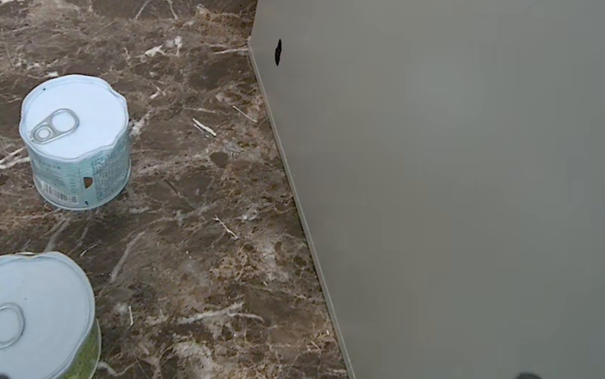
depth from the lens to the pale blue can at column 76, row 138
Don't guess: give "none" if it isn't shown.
32.4 cm
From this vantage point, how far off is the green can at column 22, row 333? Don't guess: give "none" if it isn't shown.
26.0 cm
